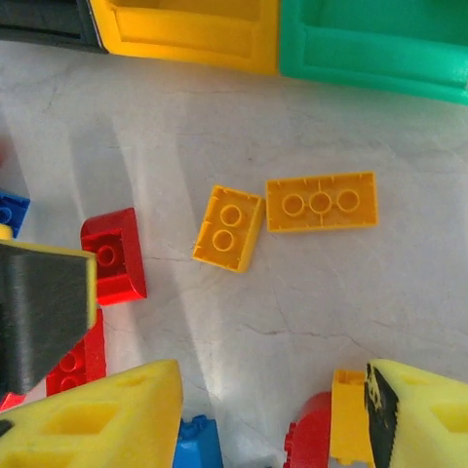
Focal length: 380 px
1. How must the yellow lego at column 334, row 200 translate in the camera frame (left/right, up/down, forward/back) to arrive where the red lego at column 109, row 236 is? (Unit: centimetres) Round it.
14 cm left; 2 cm down; 3 cm forward
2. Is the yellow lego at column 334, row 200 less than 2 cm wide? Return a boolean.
False
